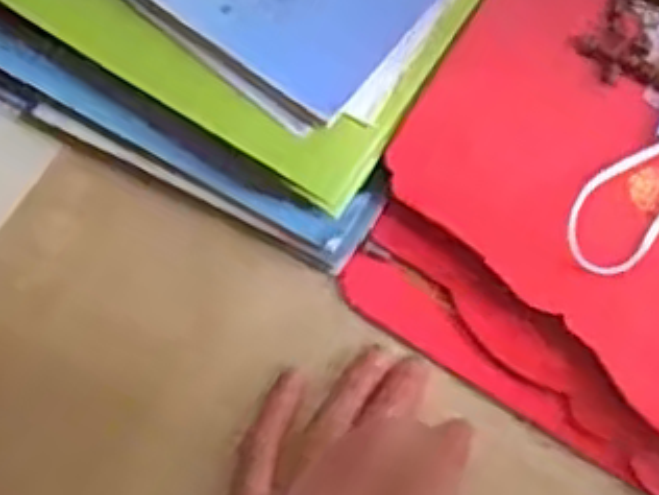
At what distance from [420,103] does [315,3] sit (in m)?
0.062

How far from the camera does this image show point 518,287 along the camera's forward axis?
0.501 meters

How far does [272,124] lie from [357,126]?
0.117ft

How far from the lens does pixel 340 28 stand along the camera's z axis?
515 mm

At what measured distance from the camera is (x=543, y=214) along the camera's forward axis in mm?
500

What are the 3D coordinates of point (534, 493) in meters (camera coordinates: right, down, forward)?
(0.085, 0.102, 0.510)

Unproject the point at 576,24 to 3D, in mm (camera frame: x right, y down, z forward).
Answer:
(105, -95, 509)

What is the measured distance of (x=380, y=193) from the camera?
52.2 cm

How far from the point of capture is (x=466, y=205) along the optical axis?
512 millimetres

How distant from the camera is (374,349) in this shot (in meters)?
0.532

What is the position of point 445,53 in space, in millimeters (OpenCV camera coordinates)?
(49, -82, 514)

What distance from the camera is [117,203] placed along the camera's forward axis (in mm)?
570

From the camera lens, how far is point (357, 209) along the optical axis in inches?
20.60

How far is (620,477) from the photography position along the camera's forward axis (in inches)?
19.50
